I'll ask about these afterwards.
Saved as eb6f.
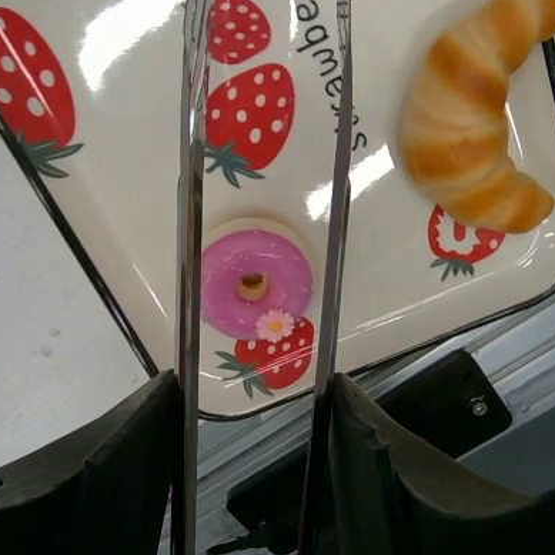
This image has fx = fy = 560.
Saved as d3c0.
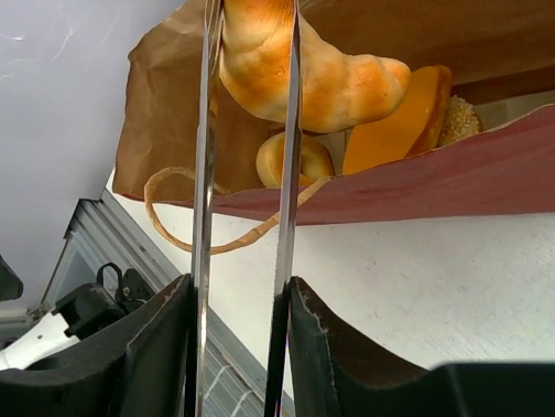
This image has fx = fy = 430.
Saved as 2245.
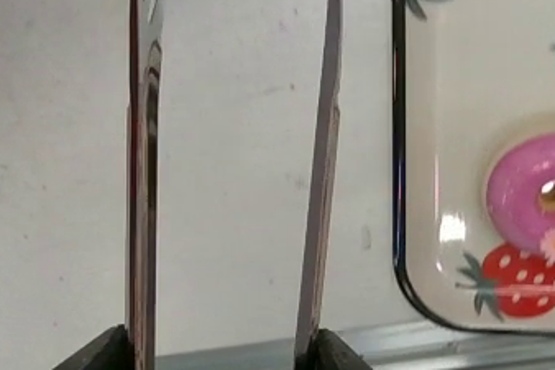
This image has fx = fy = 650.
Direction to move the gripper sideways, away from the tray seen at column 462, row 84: left.
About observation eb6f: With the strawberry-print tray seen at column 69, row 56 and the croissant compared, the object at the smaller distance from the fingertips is the croissant.
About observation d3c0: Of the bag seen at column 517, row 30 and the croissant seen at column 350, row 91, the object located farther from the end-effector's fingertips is the bag.
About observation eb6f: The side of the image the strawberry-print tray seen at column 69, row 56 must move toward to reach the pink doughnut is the right.
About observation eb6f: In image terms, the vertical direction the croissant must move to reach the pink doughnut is down.
